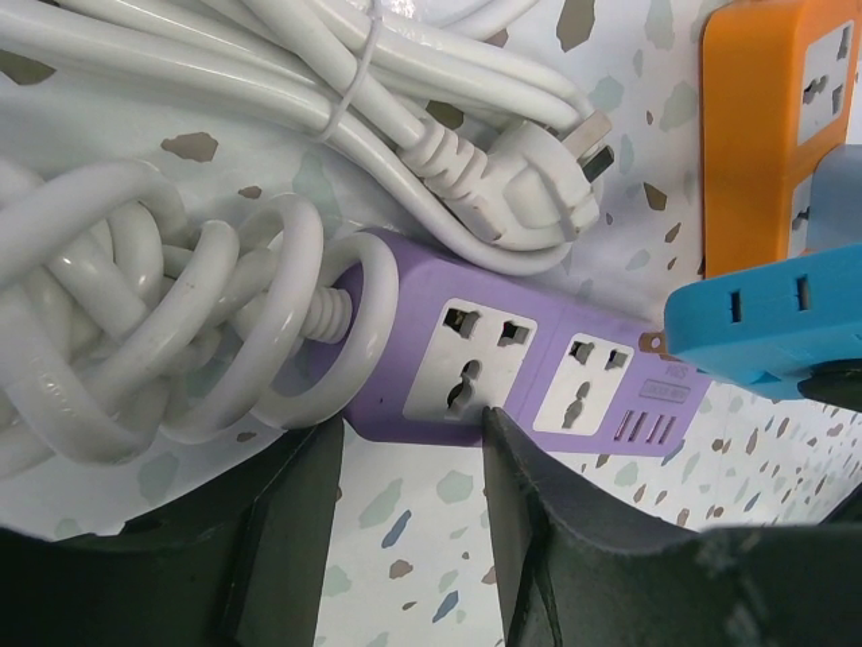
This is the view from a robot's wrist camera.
<question>Do you know how far the fingertips are from the purple strip seen at (539,357)? [inches] Answer in JSON.</question>
<answer>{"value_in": 1.6}</answer>
